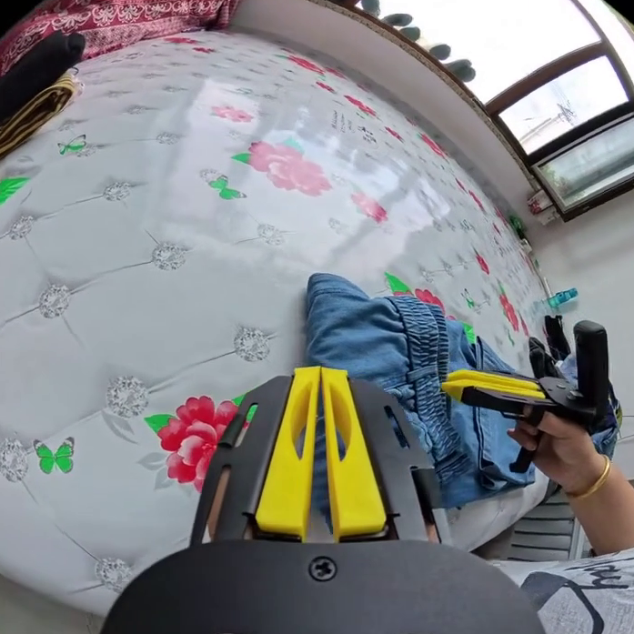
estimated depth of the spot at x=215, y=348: 243 mm
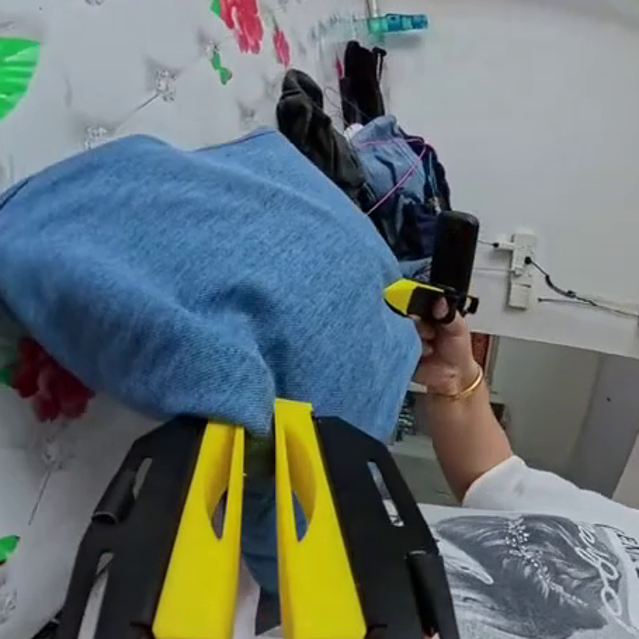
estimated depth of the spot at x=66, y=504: 245 mm
